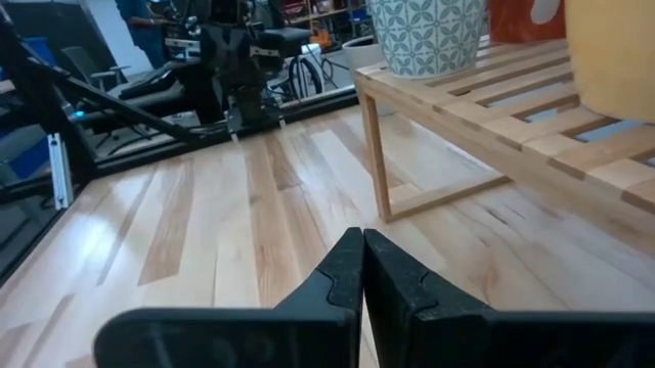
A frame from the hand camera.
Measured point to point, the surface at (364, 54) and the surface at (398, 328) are 24.0 inches apart.
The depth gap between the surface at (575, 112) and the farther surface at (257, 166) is 17.3 inches.
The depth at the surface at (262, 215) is 17.6 inches.
